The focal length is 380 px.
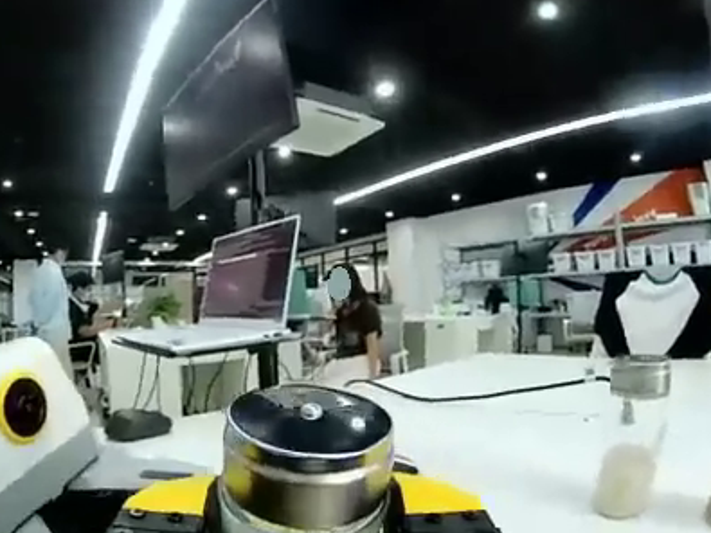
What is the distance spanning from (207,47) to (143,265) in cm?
380.3

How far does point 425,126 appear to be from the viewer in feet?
13.353

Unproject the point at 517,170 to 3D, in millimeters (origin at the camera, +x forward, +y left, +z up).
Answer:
(5128, -2396, 1442)

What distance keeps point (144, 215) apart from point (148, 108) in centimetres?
249.2

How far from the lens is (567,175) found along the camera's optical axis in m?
4.961

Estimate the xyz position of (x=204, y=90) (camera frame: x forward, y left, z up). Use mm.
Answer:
(840, 364, 457)

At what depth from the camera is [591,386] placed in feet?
2.027

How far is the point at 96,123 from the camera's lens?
3030 mm

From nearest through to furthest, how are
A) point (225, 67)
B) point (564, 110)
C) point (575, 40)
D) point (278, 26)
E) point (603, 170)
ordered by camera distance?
point (278, 26) < point (225, 67) < point (575, 40) < point (564, 110) < point (603, 170)

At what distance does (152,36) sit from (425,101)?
263.5 cm

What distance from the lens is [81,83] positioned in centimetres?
239.7

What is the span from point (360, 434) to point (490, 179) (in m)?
5.942

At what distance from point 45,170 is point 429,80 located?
4639 millimetres

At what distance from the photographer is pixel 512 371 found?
2.720 feet

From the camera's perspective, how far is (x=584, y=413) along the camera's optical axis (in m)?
0.461

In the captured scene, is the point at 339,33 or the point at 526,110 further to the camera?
the point at 526,110

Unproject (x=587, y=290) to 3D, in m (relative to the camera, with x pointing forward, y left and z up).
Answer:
(4.217, -2.990, -0.223)

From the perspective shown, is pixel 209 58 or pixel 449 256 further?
pixel 449 256

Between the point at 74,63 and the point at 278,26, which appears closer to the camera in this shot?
the point at 278,26

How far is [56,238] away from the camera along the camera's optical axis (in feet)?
15.348

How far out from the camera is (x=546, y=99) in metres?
3.325

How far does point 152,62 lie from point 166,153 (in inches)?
61.37

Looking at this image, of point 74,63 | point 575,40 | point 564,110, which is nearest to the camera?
point 74,63
